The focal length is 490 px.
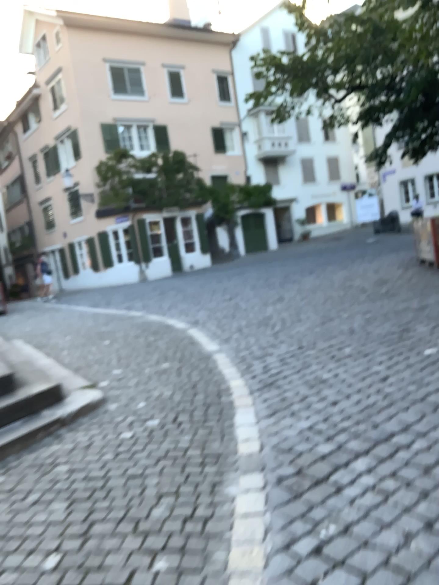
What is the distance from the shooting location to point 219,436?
3215mm

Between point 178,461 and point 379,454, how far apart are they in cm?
114

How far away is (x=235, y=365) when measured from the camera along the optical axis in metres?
4.89

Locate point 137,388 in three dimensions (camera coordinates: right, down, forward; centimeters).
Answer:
(-73, 91, 440)

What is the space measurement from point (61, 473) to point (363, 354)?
2.87m

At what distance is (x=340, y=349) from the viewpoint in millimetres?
4859

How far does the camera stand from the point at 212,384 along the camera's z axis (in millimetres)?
4371

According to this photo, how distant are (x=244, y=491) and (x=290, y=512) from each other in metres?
0.30

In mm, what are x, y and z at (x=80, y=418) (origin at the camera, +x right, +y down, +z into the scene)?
(-1064, 1016, 3789)

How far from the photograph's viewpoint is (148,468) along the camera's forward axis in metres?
2.85

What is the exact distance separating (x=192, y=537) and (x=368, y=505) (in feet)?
2.61

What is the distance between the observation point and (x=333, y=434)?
9.80 ft

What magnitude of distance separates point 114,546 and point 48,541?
332mm

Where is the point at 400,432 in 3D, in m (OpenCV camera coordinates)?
(1.06, 0.85, 2.87)

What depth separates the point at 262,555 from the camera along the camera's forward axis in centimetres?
197

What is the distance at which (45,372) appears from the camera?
4.47 metres

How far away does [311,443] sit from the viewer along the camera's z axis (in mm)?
2918
